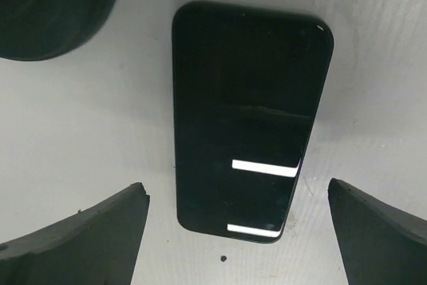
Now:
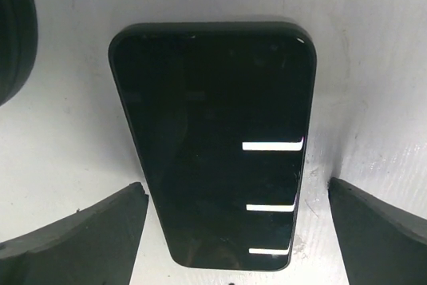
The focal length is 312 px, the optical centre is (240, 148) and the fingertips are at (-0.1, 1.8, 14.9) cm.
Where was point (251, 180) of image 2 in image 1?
[262, 146]
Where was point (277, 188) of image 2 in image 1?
[283, 156]
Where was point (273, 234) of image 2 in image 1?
[272, 204]
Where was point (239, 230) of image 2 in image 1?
[242, 193]
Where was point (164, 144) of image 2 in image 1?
[197, 106]
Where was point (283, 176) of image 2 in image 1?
[290, 146]
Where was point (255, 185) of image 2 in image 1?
[264, 151]
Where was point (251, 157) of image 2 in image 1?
[266, 125]
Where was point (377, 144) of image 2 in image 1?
[370, 131]
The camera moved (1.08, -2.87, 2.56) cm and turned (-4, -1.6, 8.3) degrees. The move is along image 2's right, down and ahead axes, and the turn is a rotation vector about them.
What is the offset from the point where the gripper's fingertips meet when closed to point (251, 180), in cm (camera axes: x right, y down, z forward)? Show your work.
Same point in image 1: (262, 146)
Lens distortion: small
Without the rotation = (262, 146) rotated by (4, 1.6, -8.3) degrees = (269, 120)
Parallax in y = 120 - 180 = -60 px
Pixels from centre = 120 - 148 = -28 px
Depth = (focal length · move down - pixels from centre · move ahead) / parallax = (312 · (-2.87) - (-28) · 2.56) / (-60) = (-895.44 - (-71.68)) / (-60) = -823.76 / (-60) = 13.7 cm
Right of the camera = (x - centre x) · depth / focal length = (251 - 240) · 13.7 / 312 = 0.5 cm
Down from the camera = (y - centre y) · depth / focal length = (180 - 148) · 13.7 / 312 = 1.4 cm
Offset = (right, down, depth) - fingertips = (0.5, 1.4, 13.7) - (-0.1, 1.8, 14.9) = (0.6, -0.4, -1.2) cm
Between the fingers? maybe
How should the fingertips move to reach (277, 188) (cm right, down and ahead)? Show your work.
Same point in image 1: (283, 156)
Lens distortion: small
Without the rotation = (283, 156) rotated by (4, 1.6, -8.3) degrees = (291, 127)
Parallax in y = 127 - 188 = -61 px
Pixels from centre = 127 - 148 = -21 px
Depth = (focal length · move down - pixels from centre · move ahead) / parallax = (312 · (-2.87) - (-21) · 2.56) / (-61) = (-895.44 - (-53.76)) / (-61) = -841.68 / (-61) = 13.8 cm
Right of the camera = (x - centre x) · depth / focal length = (277 - 240) · 13.8 / 312 = 1.6 cm
Down from the camera = (y - centre y) · depth / focal length = (188 - 148) · 13.8 / 312 = 1.8 cm
Offset = (right, down, depth) - fingertips = (1.6, 1.8, 13.8) - (-0.1, 1.8, 14.9) = (1.7, 0.0, -1.1) cm
Between the fingers? yes
